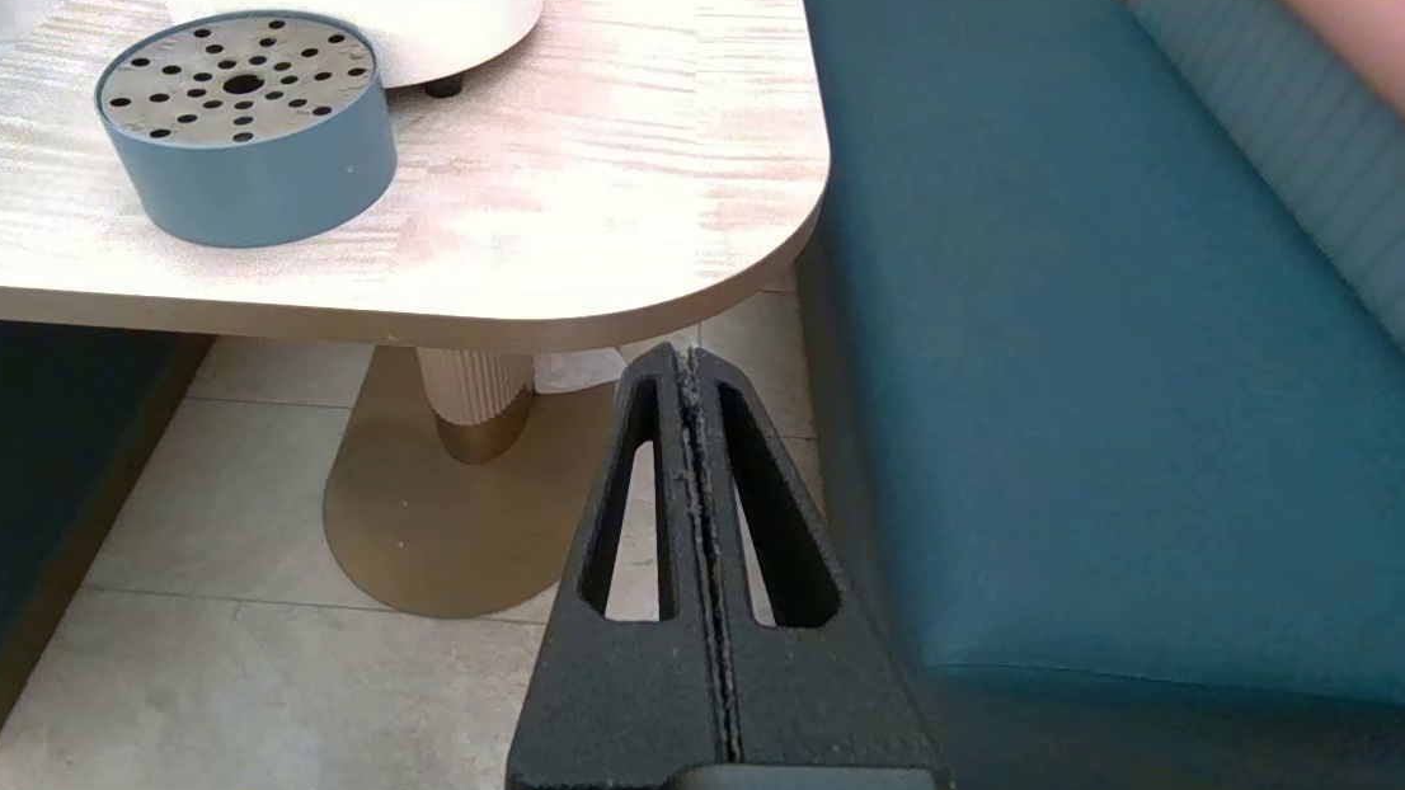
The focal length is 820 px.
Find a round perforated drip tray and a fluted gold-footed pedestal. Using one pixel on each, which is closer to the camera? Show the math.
Round perforated drip tray: pixel (249, 75), depth: about 37.2 cm
Fluted gold-footed pedestal: pixel (464, 469), depth: about 119.3 cm
Depths: 37.2 < 119.3
Closer: round perforated drip tray
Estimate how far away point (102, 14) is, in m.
0.505
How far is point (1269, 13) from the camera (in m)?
0.981
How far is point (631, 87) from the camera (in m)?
0.458
